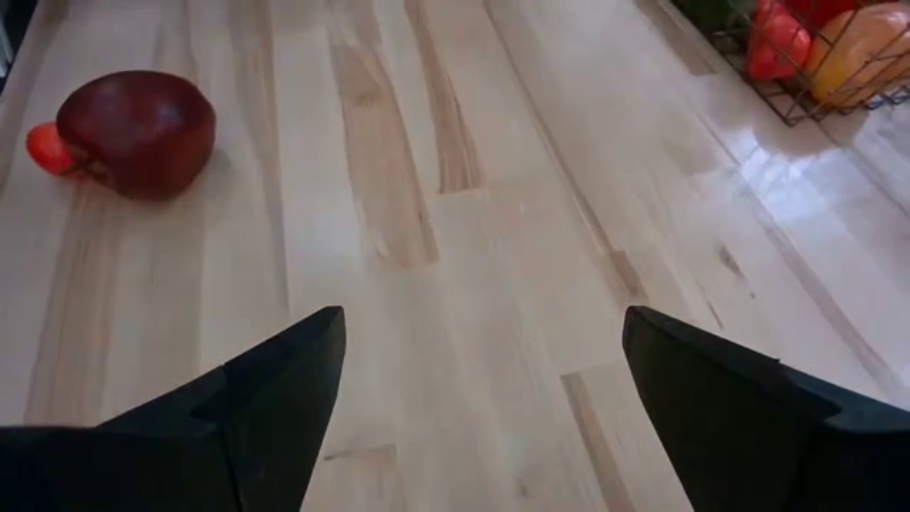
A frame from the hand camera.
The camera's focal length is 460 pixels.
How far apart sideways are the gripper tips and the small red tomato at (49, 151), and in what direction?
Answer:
0.25 metres left
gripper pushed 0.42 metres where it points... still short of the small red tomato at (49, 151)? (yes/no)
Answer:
no
